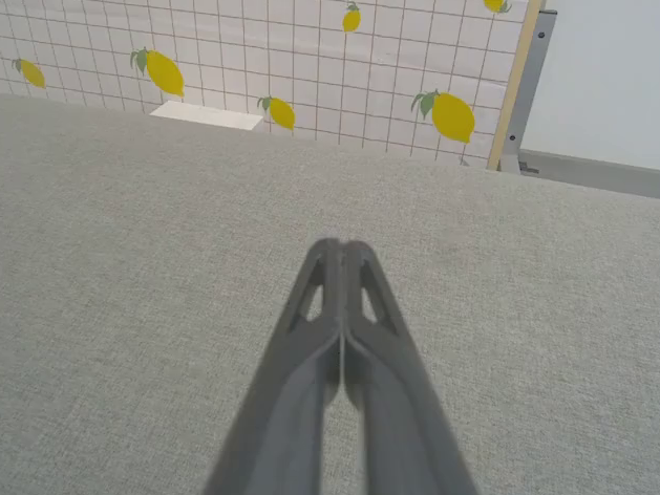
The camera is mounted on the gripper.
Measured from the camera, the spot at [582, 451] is 0.25 m away.
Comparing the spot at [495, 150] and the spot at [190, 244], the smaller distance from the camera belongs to the spot at [190, 244].
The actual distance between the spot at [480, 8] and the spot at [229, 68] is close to 0.48 m.
